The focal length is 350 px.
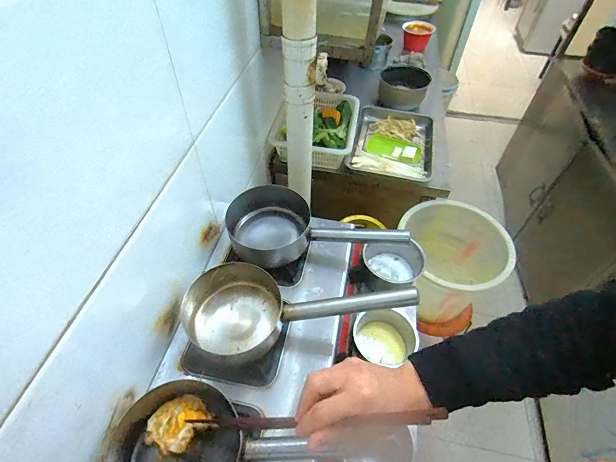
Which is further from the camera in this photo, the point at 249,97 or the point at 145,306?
the point at 249,97

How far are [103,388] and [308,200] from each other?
2.740 ft

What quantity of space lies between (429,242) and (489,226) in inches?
7.73

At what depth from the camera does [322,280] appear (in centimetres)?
78.7

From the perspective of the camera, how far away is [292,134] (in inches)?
39.58

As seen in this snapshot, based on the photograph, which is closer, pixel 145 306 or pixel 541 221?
pixel 145 306

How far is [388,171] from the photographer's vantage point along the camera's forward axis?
1.159 m

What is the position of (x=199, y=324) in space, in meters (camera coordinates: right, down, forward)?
(-0.213, 0.183, 0.682)

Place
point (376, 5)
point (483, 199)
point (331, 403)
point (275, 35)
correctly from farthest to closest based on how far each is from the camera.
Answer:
point (483, 199) > point (275, 35) > point (376, 5) > point (331, 403)

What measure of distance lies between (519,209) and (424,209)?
111.5 cm

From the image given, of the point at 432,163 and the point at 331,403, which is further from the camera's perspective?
the point at 432,163

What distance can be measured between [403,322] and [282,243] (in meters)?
0.330

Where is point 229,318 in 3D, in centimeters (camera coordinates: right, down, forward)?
(-15.7, 17.4, 69.5)

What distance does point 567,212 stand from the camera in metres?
1.672

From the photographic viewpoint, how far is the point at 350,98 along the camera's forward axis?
1.298 meters

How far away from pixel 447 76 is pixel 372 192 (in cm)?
158.5

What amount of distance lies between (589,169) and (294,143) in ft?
4.429

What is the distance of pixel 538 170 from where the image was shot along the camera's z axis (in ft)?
5.989

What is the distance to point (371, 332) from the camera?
2.689ft

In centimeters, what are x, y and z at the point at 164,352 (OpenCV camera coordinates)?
(-26.8, 22.7, 65.3)

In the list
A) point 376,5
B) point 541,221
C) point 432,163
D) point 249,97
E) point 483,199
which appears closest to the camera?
point 376,5

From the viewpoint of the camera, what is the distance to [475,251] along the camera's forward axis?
120.7 cm

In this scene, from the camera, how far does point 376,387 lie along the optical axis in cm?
34.2
